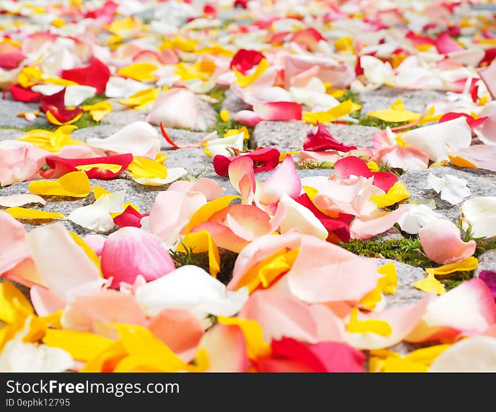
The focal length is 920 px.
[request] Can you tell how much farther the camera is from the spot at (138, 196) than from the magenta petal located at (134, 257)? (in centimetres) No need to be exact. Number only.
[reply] 13
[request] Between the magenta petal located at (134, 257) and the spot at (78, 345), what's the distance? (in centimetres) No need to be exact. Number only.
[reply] 6
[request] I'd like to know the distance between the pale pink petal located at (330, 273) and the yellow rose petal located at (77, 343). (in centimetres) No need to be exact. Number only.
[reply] 13
